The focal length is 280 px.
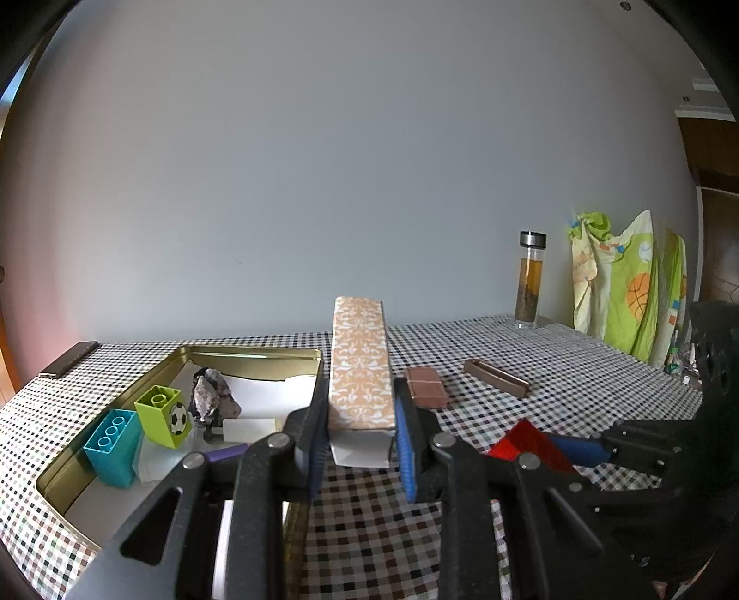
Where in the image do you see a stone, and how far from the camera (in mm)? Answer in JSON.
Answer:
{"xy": [215, 399], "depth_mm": 210}

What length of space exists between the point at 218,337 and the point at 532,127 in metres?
0.917

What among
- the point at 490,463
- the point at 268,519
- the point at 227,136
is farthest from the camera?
the point at 227,136

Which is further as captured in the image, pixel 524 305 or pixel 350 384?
pixel 524 305

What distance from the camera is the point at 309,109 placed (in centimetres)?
42.1

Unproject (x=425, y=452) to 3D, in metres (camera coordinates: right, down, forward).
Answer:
(0.019, 0.040, 0.075)

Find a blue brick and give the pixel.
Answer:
[113,446]

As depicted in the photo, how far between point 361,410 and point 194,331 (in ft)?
1.668

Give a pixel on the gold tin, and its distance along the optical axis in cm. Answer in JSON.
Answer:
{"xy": [259, 353], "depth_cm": 32.5}

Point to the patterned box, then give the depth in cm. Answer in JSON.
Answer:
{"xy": [363, 369], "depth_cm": 11.3}

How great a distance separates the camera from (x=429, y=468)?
0.235 feet

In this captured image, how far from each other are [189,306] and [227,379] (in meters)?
0.241

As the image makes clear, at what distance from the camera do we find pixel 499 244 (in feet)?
1.931

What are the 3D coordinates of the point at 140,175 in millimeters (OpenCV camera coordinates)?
(-431, -276, 375)

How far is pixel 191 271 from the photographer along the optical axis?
1.502 feet

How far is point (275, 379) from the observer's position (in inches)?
13.16

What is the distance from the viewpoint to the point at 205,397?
8.16 inches

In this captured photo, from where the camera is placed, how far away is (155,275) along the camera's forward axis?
0.440 m

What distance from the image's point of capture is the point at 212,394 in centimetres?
20.9

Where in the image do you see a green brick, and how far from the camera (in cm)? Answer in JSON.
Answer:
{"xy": [164, 416], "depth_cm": 15.8}

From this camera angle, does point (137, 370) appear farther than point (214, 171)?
No

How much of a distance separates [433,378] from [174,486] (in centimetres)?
31.4
